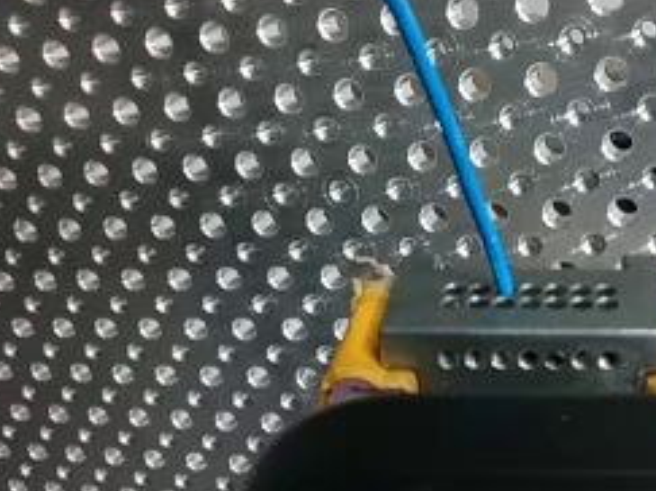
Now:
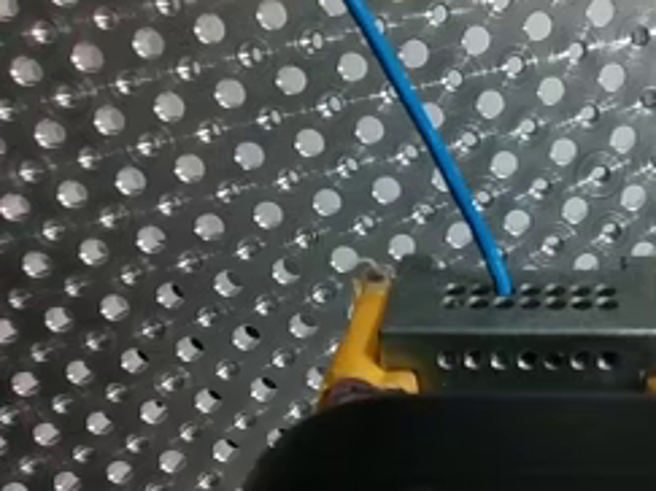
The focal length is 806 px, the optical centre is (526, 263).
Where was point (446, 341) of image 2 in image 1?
moved
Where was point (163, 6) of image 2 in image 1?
out of view
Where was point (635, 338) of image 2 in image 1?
moved
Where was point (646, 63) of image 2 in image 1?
out of view
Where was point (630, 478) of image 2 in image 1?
on the gripper
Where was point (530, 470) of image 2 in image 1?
on the gripper
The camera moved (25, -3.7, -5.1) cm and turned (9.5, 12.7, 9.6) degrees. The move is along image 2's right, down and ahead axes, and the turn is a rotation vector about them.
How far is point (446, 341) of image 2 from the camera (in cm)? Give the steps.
In image 1: it moved, so can't triangulate
Estimated depth ≈ 11.9 cm
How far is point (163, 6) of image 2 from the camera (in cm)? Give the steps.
In image 1: out of view, so can't triangulate
Estimated depth ≈ 25.3 cm
